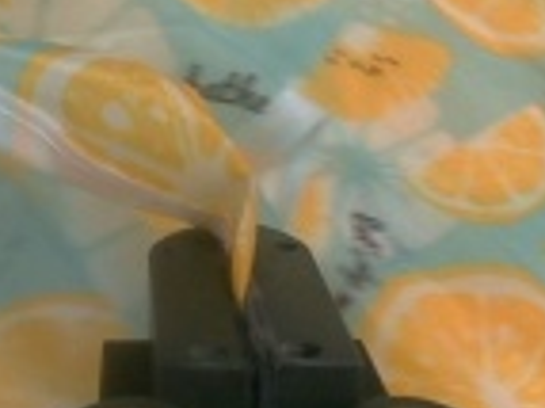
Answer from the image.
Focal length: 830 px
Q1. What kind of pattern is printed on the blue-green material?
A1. Orange citrus slices and pale flowers

Q2. depth from camera for the surface at 51,62
Report lengths in centimeters. Roughly is fine.
A2. 15

Q3. Is it the case that the surface at 226,116 is closer to the camera than the cloth located at 181,173? Return a boolean.
A3. false

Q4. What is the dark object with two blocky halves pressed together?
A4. It is the robot's or hand-held gripper, with its two jaws closed together.

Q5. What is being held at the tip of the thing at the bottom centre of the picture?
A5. A pinched fold of printed material

